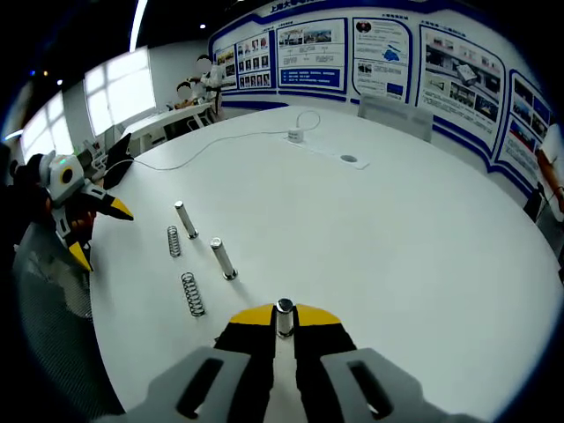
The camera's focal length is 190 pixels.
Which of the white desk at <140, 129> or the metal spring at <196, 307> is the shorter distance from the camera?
the metal spring
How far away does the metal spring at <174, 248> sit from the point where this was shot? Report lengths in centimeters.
22.9 cm
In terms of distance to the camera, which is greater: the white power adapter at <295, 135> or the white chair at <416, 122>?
the white chair
